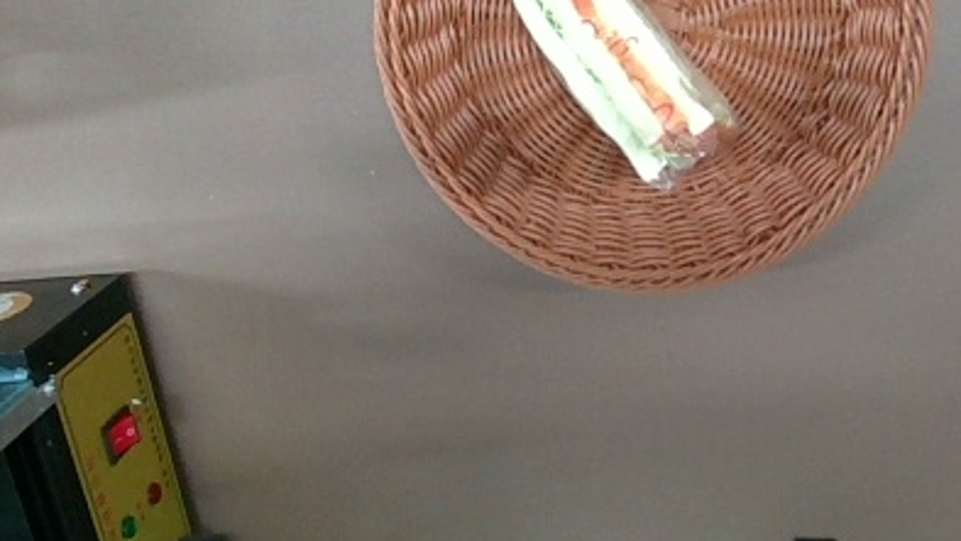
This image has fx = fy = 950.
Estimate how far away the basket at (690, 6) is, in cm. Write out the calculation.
Actual size ≈ 28.9 cm
Endpoints: (377, 6), (930, 6)
Size in pixels = 930 - 377 = 553 px
Depth = focal length × actual size / size in pixels = 950 × 28.9 / 553 = 49.6 cm
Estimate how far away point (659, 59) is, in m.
0.460
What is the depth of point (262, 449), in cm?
65.8
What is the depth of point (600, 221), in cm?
56.9
